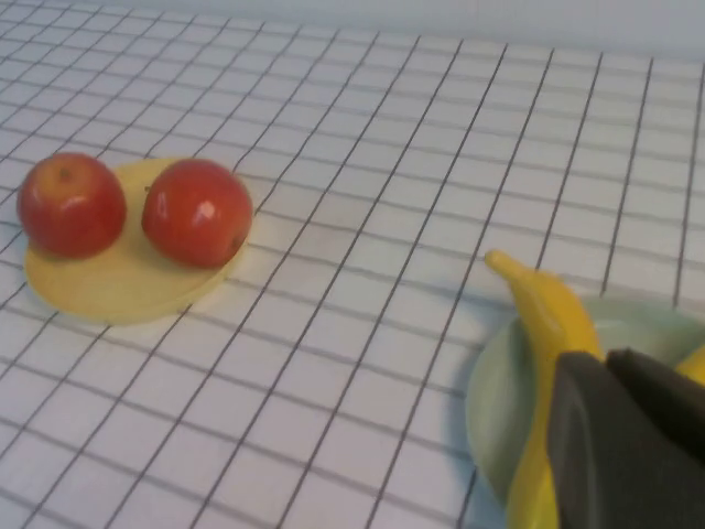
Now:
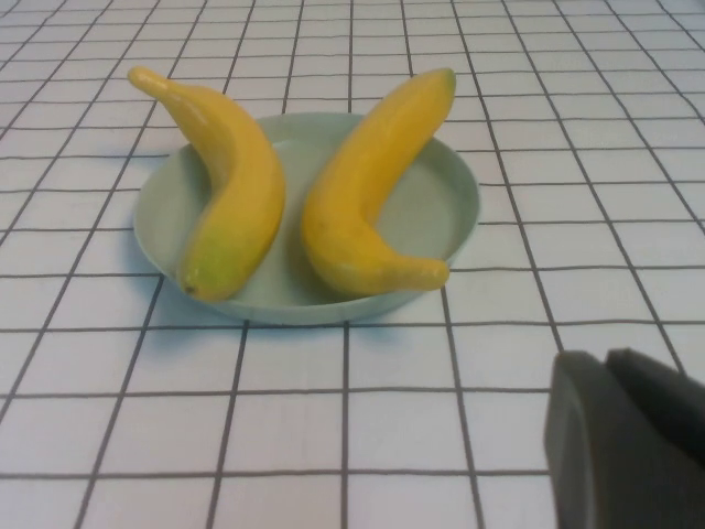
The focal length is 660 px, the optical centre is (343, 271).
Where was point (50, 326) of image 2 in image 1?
[386, 490]
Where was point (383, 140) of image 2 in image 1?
out of view
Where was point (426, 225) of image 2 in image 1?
out of view
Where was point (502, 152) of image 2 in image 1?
out of view
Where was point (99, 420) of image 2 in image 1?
out of view
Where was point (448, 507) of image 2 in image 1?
out of view
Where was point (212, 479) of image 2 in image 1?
out of view
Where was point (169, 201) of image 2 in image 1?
[493, 371]
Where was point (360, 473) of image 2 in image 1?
out of view
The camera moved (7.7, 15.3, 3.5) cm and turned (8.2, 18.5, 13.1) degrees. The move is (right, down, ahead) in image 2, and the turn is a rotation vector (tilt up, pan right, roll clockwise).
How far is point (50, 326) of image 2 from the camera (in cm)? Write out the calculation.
Same point in image 1: (386, 490)
Lens distortion: small
Corrected for the turn = (386, 490) rotated by (-8.2, -18.5, -13.1) degrees = (232, 615)
Disparity in y = 615 - 326 = 289 px
Pixels from centre = 615 - 271 = 344 px
Depth = (focal length * move down - pixels from centre * move ahead) / disparity = (660 * 15.3 - 344 * 3.5) / 289 = (10098 - 1204) / 289 = 8894 / 289 = 30.8 cm
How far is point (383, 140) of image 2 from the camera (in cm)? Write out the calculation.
Same point in image 1: out of view, so can't triangulate
Depth ≈ 35.7 cm
